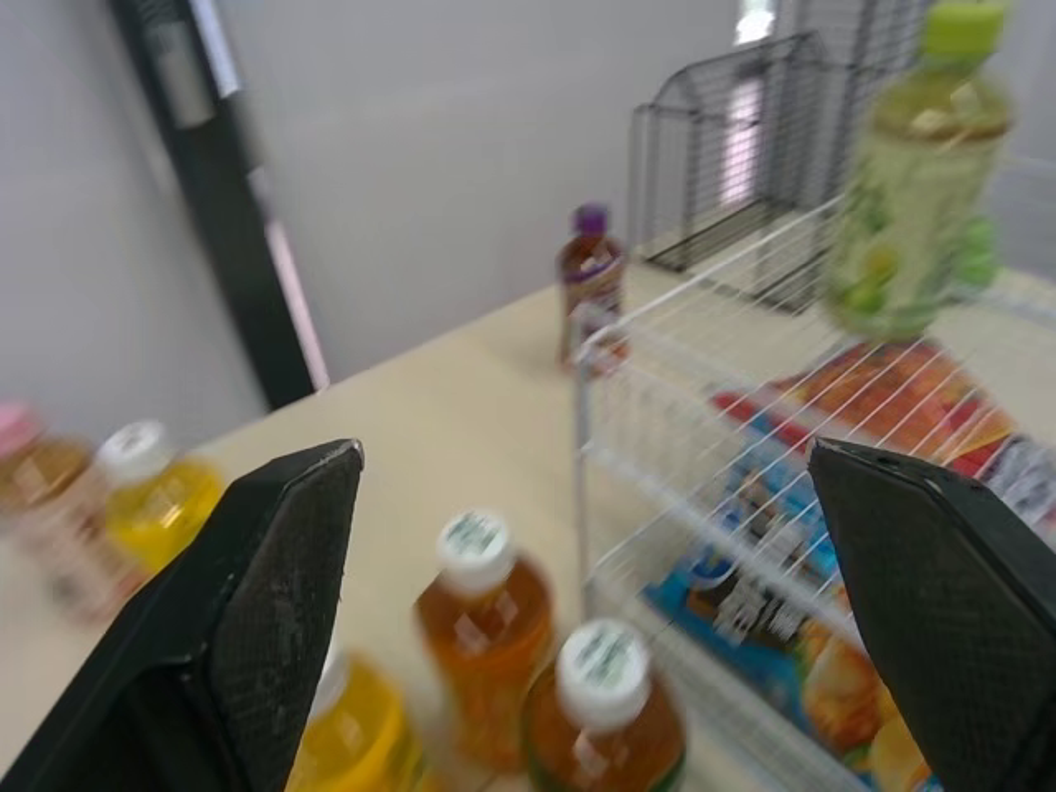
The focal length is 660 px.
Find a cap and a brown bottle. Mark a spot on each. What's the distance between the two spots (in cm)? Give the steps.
Cap: at (603, 660), depth: about 22.1 cm
Brown bottle: at (603, 725), depth: about 21.8 cm
Gap in the image plane: about 2.1 cm
Depth gap = 22.1 - 21.8 = 0.3 cm
Total distance = sqrt(gap in the image plane^2 + depth gap^2) = sqrt(2.1^2 + 0.3^2) = 2.1 cm
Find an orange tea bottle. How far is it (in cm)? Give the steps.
Location: (485, 622)
Edge pixels: (435, 660), (552, 622)
Span in pixels = sqrt((552 - 435)^2 + (660 - 622)^2) = 123 px
Physical span: about 5.3 cm
Depth = focal length * physical span / span in pixels = 660 * 5.3 / 123 = 28.4 cm
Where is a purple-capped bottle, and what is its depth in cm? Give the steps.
Location: (591, 263)
Edge pixels: (561, 283), (621, 283)
Span in pixels = 621 - 561 = 60 px
Physical span: about 5.1 cm
Depth = focal length * physical span / span in pixels = 660 * 5.1 / 60 = 56.1 cm
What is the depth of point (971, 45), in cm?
25.8
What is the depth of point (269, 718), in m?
0.067
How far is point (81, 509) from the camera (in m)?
0.386
